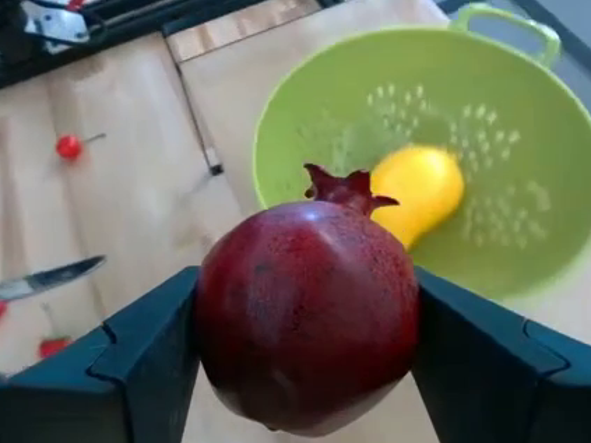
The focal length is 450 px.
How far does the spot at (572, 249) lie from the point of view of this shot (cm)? 18.5 centimetres
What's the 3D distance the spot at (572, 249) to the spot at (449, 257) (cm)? 6.0 centimetres
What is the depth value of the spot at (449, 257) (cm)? 23.6 centimetres
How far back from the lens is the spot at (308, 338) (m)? 0.078 metres
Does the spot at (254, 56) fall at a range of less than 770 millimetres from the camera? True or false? true
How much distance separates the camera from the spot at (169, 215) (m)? 0.440 metres
